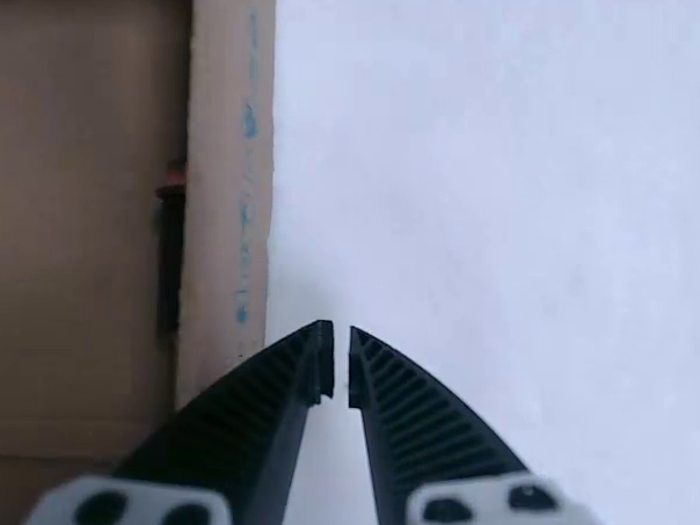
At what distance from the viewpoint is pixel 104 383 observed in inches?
5.97

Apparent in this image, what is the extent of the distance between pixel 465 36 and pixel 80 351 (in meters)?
0.14

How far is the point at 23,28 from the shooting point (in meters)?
0.16

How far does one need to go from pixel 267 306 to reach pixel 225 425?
57 millimetres

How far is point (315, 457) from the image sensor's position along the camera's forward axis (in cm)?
14.7

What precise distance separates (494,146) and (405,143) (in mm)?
25

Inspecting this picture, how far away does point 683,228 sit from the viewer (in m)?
0.14

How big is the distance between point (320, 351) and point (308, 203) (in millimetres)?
47

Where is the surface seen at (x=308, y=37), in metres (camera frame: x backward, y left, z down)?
(-0.153, 0.012, -0.066)

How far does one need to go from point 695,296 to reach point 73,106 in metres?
0.18

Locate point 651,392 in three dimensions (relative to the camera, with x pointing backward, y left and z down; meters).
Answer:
(-0.139, -0.081, 0.035)

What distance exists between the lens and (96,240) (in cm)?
15.4

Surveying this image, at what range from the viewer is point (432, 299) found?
0.15 meters

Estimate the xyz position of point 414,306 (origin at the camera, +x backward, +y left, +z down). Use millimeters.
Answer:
(-147, -18, 12)

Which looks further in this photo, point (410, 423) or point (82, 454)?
point (82, 454)

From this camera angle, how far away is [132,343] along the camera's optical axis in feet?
0.50

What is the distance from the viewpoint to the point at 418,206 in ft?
0.48

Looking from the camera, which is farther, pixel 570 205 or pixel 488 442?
pixel 570 205

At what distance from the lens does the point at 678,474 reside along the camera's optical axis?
13.7cm

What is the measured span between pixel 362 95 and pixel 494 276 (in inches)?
2.52
